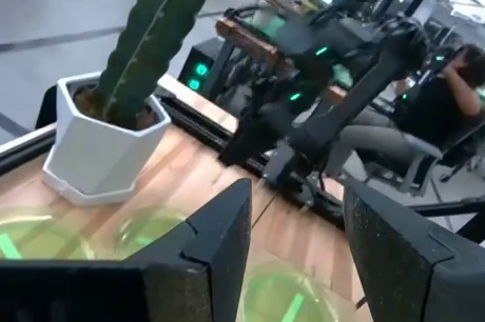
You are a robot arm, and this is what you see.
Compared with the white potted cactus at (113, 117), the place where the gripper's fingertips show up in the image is lower.
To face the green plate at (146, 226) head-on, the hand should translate 193mm to the left and 236mm down.
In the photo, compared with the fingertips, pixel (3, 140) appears higher.
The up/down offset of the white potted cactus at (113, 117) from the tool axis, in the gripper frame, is 71mm down.
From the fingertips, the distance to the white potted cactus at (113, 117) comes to 390mm.
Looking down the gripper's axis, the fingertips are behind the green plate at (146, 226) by 321mm.
